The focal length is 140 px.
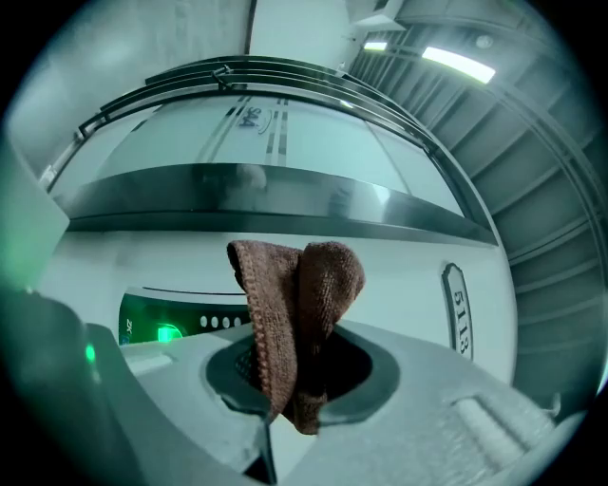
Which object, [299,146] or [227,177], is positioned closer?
[227,177]

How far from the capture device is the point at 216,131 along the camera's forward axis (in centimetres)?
32.3

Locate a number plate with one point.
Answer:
[456, 310]

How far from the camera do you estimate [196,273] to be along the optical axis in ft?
0.44

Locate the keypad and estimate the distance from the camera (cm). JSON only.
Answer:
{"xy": [181, 318], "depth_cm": 8.7}

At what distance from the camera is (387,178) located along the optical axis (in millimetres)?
405

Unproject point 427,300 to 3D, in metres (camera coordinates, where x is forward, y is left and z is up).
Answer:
(0.204, -0.222, -0.108)

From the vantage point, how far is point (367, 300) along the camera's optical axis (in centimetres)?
17.6

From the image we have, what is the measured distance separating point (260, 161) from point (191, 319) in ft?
1.06

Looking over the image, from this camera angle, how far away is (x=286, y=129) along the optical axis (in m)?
0.39

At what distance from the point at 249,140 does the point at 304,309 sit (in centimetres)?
42.5

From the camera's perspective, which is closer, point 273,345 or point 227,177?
point 273,345

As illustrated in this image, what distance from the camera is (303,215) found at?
164 mm

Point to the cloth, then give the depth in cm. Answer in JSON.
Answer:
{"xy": [296, 307], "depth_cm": 7.7}

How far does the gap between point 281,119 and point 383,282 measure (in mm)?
588

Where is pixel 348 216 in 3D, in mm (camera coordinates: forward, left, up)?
(181, -56, 32)

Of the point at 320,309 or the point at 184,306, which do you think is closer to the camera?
the point at 320,309

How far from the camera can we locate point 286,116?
0.44 metres

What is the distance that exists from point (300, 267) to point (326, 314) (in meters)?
0.03

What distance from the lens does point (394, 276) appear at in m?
0.20
